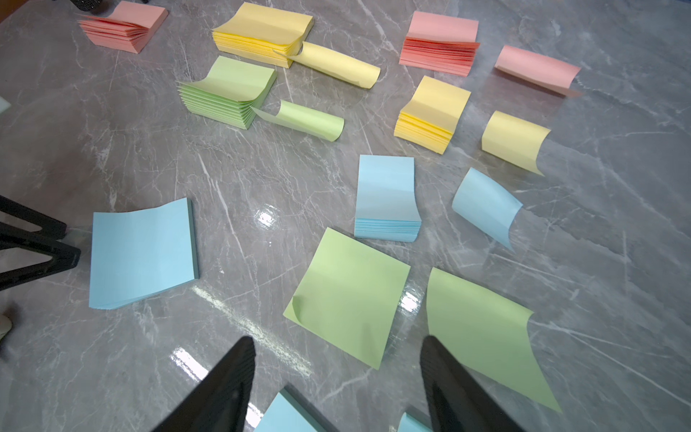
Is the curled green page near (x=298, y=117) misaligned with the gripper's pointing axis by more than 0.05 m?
Yes.
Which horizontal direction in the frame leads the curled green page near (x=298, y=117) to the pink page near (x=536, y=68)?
Right.
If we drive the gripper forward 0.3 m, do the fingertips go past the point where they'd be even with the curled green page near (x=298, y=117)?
Yes.
